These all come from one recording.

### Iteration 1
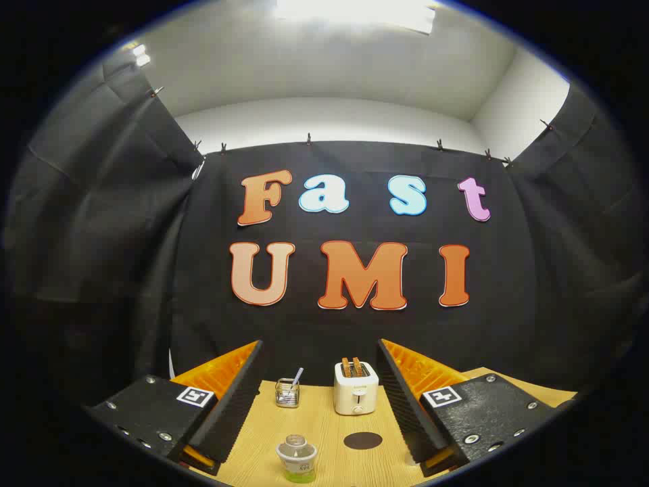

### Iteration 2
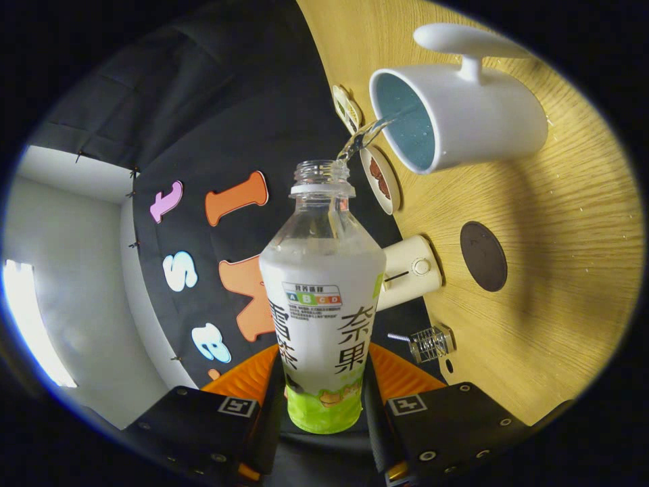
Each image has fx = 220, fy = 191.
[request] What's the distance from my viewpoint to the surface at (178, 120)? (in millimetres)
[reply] 829
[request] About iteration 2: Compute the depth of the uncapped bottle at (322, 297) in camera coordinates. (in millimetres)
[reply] 81
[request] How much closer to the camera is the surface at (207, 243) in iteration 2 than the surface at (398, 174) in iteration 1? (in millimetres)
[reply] 223
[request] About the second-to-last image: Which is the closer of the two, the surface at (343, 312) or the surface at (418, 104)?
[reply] surface at (343, 312)
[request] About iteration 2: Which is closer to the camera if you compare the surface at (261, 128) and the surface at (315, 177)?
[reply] surface at (315, 177)
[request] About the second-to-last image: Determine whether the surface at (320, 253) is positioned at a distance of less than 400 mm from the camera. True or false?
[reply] false
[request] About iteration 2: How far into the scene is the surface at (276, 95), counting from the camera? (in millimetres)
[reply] 785
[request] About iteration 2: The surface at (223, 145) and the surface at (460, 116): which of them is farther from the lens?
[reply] surface at (223, 145)
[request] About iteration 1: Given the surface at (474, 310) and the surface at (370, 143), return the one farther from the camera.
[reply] surface at (370, 143)
